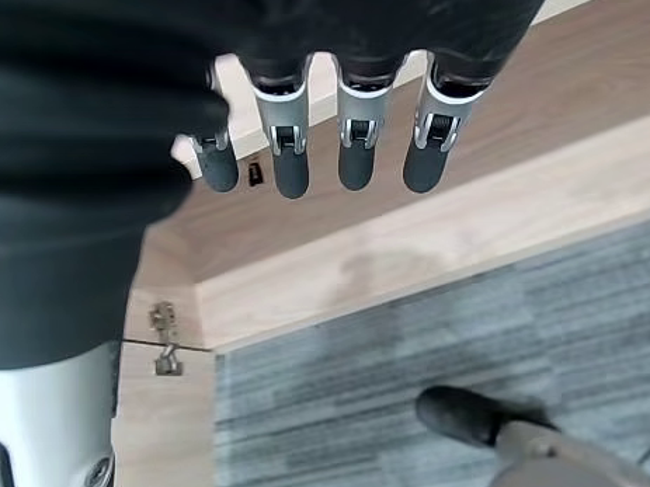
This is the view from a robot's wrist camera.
> Can you tell how far the point at (541,279) is from the camera in mm? No need to be exact.
633
> Which of the point at (155,410) or the point at (412,228) is the shorter distance from the camera?
point at (155,410)
> Estimate, in the real 3D scene, the distance from the point at (155,410) to the point at (223,340). In mm, please. No need to be exact.
155
> How long would a straight line from the point at (354,320) to the point at (358,236) be in mm? No need to be exact.
131
> What is the true 3D distance from the point at (541,279) to the point at (412,228) in mm? No need to be exact.
184
> Depth to the point at (354,320), please. In mm, please. No need to be exact.
674
> Checking: how far is the point at (223,340) from my camera right now in mm? No need to be exact.
650
